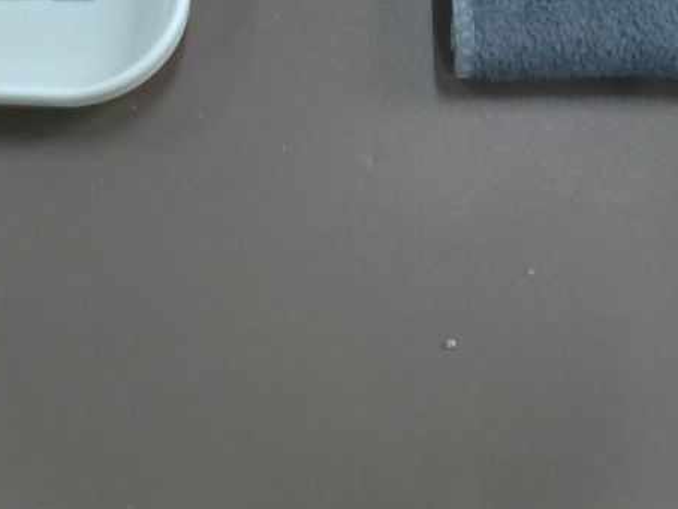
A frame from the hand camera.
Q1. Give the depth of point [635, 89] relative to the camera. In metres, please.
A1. About 0.21 m from the camera.

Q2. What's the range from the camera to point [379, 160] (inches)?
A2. That's 8 in.

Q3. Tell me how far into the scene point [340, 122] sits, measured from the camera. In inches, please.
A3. 8 in.

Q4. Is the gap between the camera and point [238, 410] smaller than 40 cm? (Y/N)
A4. Y

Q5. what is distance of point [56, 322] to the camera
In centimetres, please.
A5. 20 cm from the camera.

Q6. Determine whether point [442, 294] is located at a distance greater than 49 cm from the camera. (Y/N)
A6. N

